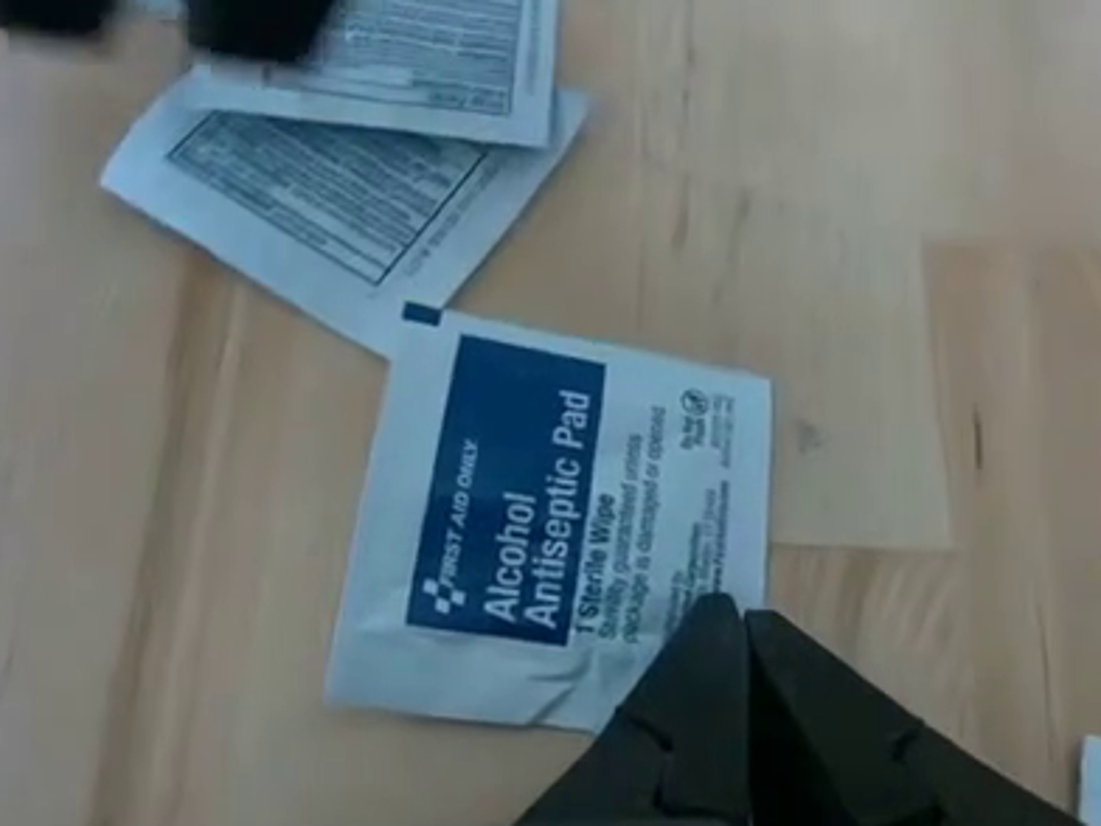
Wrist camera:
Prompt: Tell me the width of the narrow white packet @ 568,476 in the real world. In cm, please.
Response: Close to 5.4 cm.

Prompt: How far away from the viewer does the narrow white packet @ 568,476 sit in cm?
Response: Around 12.2 cm.

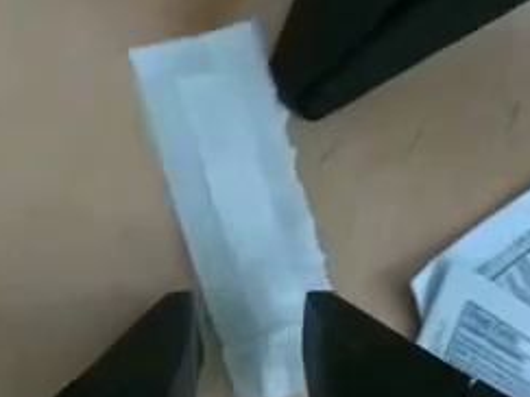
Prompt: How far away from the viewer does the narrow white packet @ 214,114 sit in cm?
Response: Around 12.1 cm.

